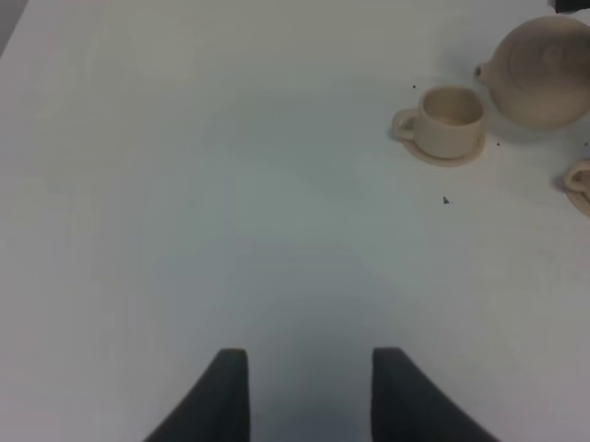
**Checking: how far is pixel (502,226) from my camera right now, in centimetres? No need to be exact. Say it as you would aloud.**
forty-four centimetres

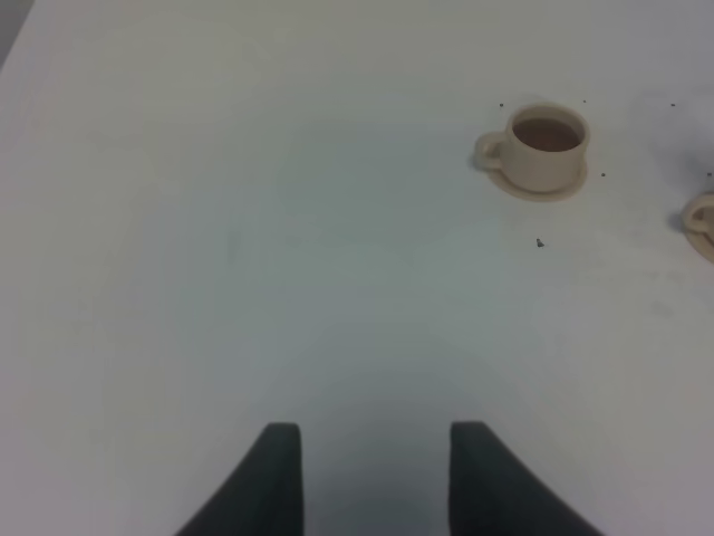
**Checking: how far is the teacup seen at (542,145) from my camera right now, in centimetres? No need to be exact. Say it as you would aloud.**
forty-nine centimetres

